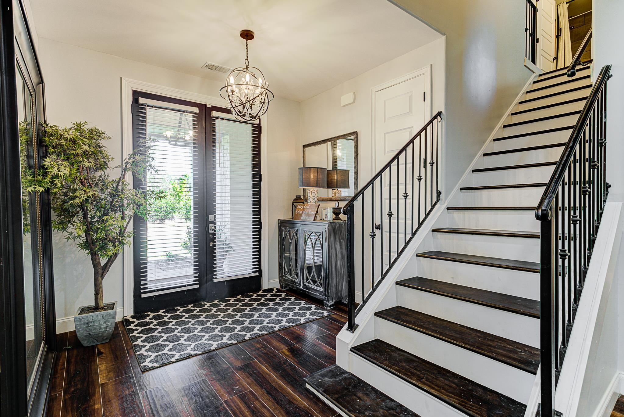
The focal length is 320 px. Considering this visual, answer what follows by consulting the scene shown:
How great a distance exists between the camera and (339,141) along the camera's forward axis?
13.6ft

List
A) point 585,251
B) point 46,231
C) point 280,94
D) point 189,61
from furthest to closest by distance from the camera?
point 280,94 > point 189,61 > point 46,231 > point 585,251

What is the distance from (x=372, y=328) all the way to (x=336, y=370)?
385mm

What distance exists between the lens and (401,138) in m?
3.43

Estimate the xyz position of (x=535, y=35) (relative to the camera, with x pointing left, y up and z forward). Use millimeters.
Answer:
(-3379, 2613, 4902)

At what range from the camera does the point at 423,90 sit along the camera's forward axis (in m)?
3.19

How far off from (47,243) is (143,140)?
53.1 inches

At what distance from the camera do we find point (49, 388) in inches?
84.4

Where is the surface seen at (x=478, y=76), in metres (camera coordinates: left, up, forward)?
(-1.76, 1.39, 3.42)

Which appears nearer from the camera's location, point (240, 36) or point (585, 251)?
point (585, 251)

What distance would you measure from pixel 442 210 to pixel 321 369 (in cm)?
173

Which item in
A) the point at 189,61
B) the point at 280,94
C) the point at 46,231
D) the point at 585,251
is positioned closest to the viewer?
the point at 585,251

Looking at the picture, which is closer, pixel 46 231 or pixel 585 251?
pixel 585 251

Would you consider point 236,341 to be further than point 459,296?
Yes

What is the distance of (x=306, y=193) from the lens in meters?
4.66

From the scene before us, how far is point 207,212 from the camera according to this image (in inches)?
156

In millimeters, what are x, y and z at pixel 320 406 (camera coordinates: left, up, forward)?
(-49, -1199, 1970)

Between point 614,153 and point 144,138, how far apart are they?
4.12 meters

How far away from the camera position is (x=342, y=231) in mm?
3879

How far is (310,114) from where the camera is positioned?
4.68 meters

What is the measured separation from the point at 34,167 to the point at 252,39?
207 cm

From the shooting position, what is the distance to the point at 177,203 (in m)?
3.72

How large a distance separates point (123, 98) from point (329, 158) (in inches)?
95.3
